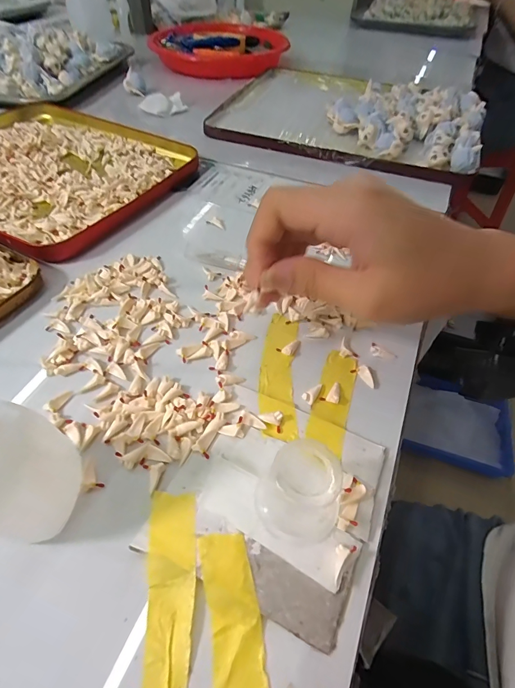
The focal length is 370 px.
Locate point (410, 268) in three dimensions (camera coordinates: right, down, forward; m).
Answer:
(0.067, -0.033, 0.163)

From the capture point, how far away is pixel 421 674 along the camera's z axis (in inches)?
8.58

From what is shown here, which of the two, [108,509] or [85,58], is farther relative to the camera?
[85,58]

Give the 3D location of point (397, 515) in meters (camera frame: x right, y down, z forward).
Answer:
(0.143, 0.174, 0.380)

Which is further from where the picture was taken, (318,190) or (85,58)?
(85,58)

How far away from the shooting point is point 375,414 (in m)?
0.210

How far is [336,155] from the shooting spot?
15.33 inches

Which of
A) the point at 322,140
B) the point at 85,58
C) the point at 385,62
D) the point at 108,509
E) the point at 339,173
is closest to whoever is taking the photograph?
the point at 108,509

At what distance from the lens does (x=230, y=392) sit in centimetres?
21.2

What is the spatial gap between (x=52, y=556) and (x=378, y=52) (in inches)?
41.23

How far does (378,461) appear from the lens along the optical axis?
0.189 meters

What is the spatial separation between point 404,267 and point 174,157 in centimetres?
31.8

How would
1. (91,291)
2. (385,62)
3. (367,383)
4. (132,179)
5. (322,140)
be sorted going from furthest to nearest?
(385,62) > (322,140) > (132,179) > (91,291) > (367,383)

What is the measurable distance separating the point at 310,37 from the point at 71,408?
1005 millimetres

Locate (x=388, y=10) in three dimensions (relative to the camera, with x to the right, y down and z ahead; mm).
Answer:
(282, -714, 802)

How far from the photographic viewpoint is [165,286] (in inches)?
10.49

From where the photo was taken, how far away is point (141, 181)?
343 mm

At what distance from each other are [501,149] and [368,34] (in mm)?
702

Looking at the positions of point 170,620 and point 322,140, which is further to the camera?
point 322,140

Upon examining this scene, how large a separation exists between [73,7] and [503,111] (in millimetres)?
1111

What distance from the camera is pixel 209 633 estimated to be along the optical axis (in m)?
0.145

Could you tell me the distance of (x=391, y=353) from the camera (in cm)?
23.6

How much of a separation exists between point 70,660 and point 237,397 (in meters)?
0.128
